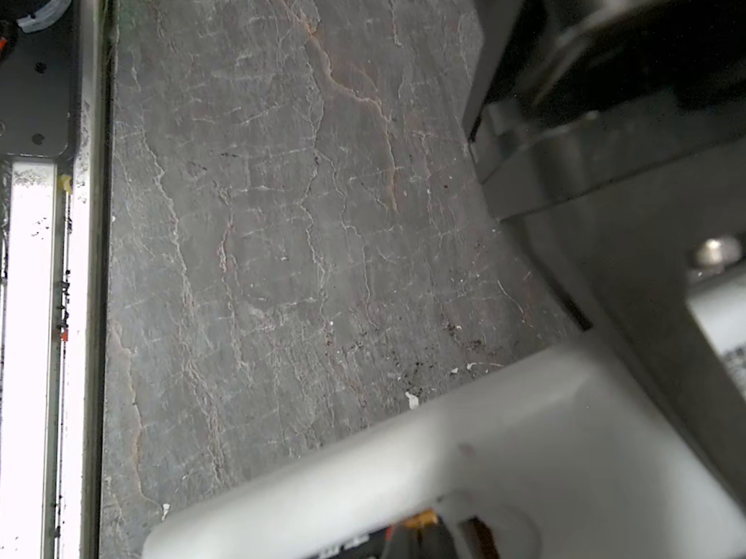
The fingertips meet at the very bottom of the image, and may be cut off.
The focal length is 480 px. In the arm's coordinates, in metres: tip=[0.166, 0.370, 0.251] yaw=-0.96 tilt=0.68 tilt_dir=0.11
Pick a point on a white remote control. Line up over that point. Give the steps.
White remote control: at (546, 437)
Where the gripper would land: (417, 547)
Offset right in the picture ≈ 0.022 m
Offset up in the picture ≈ 0.020 m
Picture right, in the arm's axes = (cos(yaw), sin(yaw)) = (cos(-0.96), sin(-0.96)) = (0.574, -0.819)
Picture up, in the arm's axes = (-sin(yaw), cos(yaw)) = (0.819, 0.574)
Move = offset right · picture right + offset up · picture up = 0.022 · (0.574, -0.819) + 0.020 · (0.819, 0.574) = (0.029, -0.007) m
Target = tip + move = (0.166, 0.370) + (0.029, -0.007) = (0.195, 0.363) m
Length of the move = √(0.029² + (-0.007)²) = 0.030 m
Lined up before moving (within 0.02 m)? 0.030 ≥ 0.02, so no
